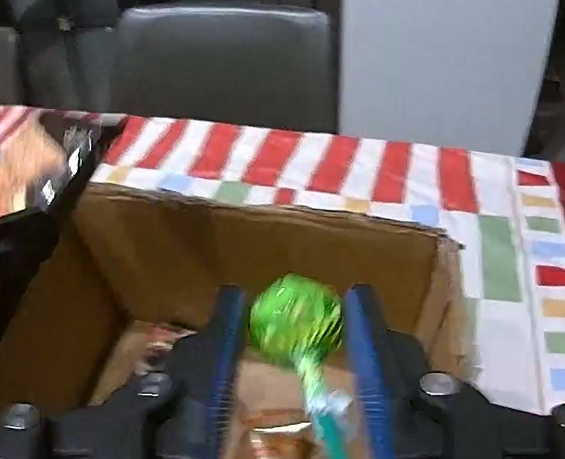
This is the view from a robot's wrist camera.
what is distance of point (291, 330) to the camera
108 millimeters
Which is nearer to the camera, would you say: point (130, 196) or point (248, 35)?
Point (130, 196)
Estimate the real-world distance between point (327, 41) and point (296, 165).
219 millimeters
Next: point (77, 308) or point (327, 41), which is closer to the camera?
Point (77, 308)
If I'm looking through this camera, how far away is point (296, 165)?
505 millimeters
